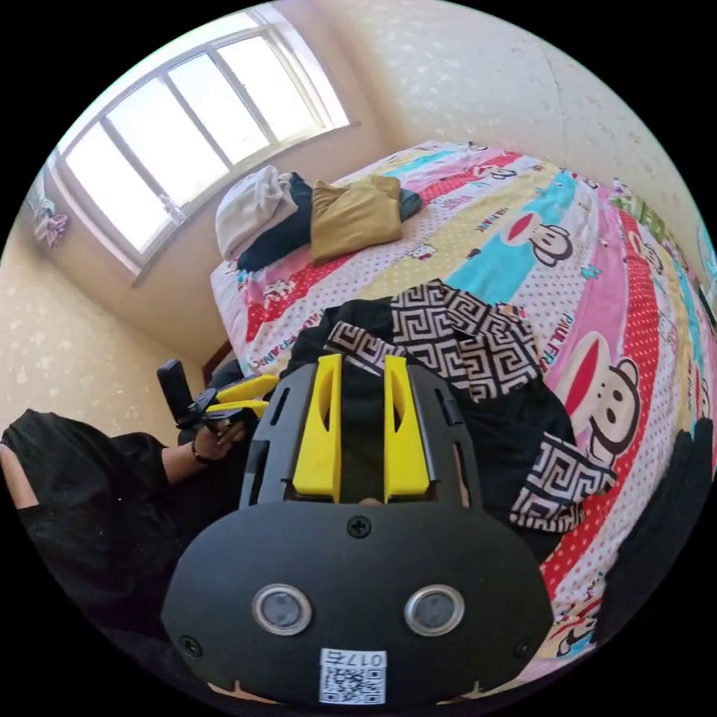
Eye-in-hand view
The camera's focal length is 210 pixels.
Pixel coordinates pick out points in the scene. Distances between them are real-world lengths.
the spot at (495, 338) to the spot at (400, 299) straight line = 16.1 centimetres
the spot at (183, 357)/the spot at (523, 385) closer to camera = The spot at (523, 385)
camera range to the spot at (264, 323) = 42.3 centimetres
the spot at (495, 338) depth (from camera) = 25.9 centimetres
the spot at (400, 299) depth estimate = 33.1 centimetres
